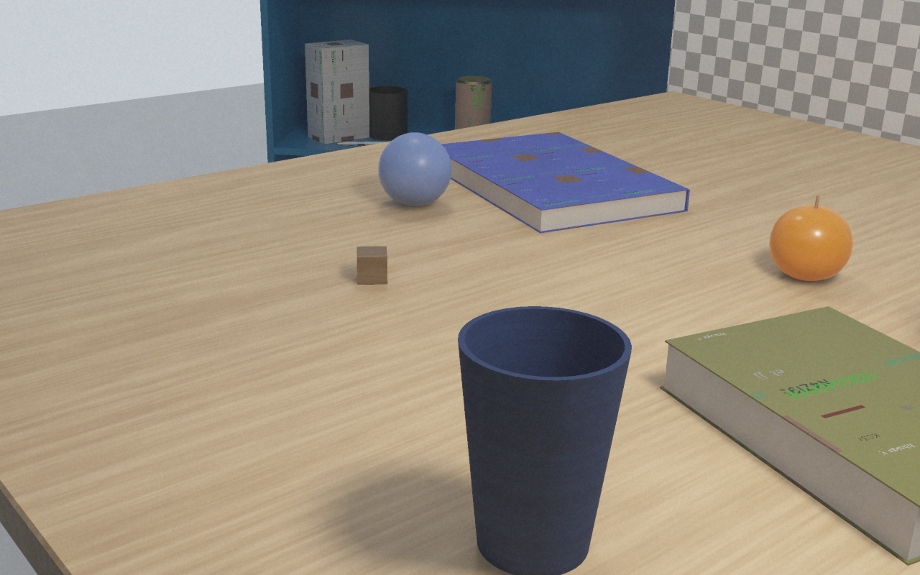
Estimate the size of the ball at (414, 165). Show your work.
Actual span: about 6.6 cm
Edges: (414, 132), (414, 206)
Apparent span = 206 - 132 = 74 px
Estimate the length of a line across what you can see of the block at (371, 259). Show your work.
Actual span: about 2.8 cm
Edges: (371, 246), (371, 284)
Apparent span = 284 - 246 = 38 px
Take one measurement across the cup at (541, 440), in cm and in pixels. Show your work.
Actual span: about 6.2 cm
Edges: (467, 440), (612, 440)
Apparent span = 612 - 467 = 145 px
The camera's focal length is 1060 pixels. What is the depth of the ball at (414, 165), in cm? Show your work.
Depth = focal length * actual span / apparent span = 1060 * 6.6 / 74 = 94.5 cm
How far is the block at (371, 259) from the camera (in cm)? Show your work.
Depth = focal length * actual span / apparent span = 1060 * 2.8 / 38 = 78.1 cm
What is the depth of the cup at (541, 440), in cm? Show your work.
Depth = focal length * actual span / apparent span = 1060 * 6.2 / 145 = 45.3 cm
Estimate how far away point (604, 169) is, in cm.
102.0
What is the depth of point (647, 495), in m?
0.538
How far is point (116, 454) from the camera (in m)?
0.563
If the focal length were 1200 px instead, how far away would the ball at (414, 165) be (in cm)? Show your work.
Depth = focal length * actual span / apparent span = 1200 * 6.6 / 74 = 107.0 cm
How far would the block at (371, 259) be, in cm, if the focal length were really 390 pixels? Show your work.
Depth = focal length * actual span / apparent span = 390 * 2.8 / 38 = 28.7 cm
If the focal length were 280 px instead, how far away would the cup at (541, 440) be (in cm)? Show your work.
Depth = focal length * actual span / apparent span = 280 * 6.2 / 145 = 12.0 cm
